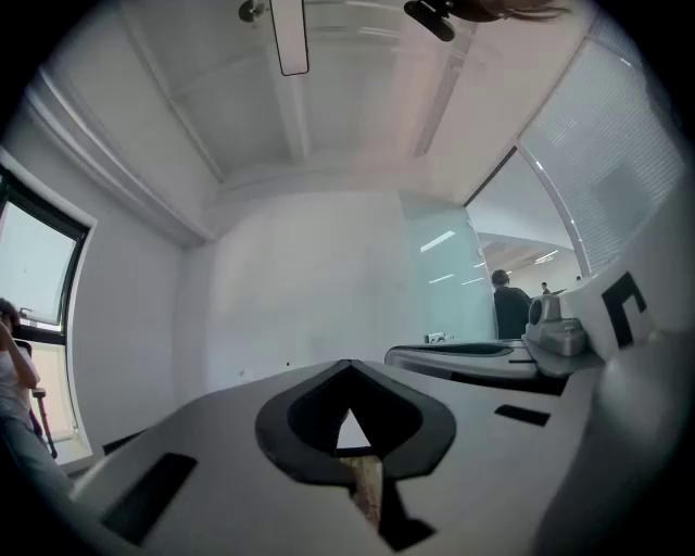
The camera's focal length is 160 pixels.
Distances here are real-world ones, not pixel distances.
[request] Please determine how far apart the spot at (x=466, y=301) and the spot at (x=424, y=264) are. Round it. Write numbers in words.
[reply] two feet
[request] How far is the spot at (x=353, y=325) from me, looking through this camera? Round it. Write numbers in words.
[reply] four feet
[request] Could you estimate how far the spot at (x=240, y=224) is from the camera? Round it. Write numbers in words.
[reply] five feet
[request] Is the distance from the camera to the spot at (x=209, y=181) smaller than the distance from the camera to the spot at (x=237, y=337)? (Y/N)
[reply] N
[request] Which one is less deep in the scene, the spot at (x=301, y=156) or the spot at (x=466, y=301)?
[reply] the spot at (x=466, y=301)
